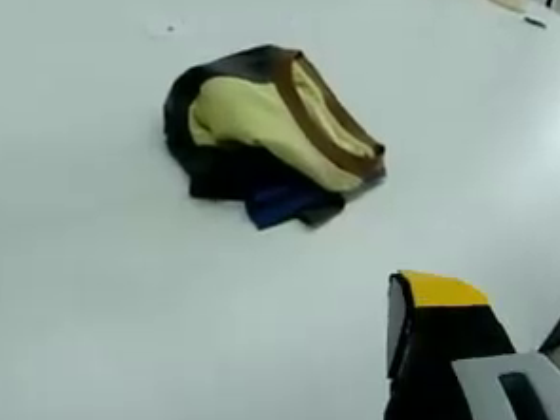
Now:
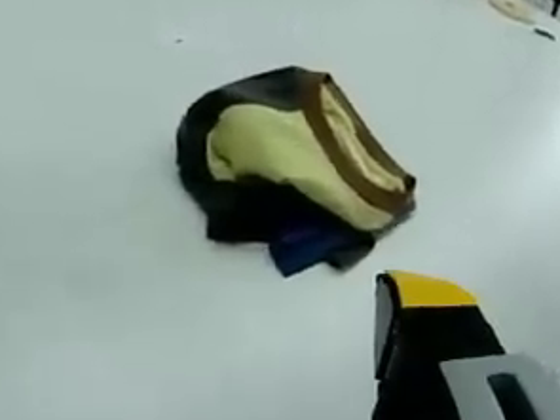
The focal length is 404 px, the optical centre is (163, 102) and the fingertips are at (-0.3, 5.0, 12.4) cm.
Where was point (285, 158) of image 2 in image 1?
[258, 124]
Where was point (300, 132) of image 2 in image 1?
[272, 101]
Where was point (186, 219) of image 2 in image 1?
[171, 182]
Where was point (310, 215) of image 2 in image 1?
[281, 175]
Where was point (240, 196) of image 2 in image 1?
[217, 159]
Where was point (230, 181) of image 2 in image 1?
[210, 146]
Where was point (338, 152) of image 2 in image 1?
[308, 120]
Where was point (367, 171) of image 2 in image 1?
[336, 138]
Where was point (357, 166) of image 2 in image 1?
[326, 132]
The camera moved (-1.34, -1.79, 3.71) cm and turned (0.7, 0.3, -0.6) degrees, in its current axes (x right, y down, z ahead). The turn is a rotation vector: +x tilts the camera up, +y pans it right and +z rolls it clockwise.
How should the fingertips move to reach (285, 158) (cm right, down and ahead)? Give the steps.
Match in image 1: (258, 124)
Lens distortion: too large to triangulate
Depth: about 26.8 cm
Right of the camera: about 8.5 cm
Down from the camera: about 3.9 cm
Offset = (right, down, depth) - fingertips = (8.5, 3.9, 26.8) - (-0.3, 5.0, 12.4) = (8.8, -1.1, 14.4) cm
Between the fingers? no
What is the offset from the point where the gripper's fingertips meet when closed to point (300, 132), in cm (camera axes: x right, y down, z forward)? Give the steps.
Match in image 1: (272, 101)
Lens distortion: too large to triangulate
Depth: about 28.3 cm
Right of the camera: about 10.1 cm
Down from the camera: about 2.2 cm
Offset = (right, down, depth) - fingertips = (10.1, 2.2, 28.3) - (-0.3, 5.0, 12.4) = (10.4, -2.8, 15.9) cm
Between the fingers? no
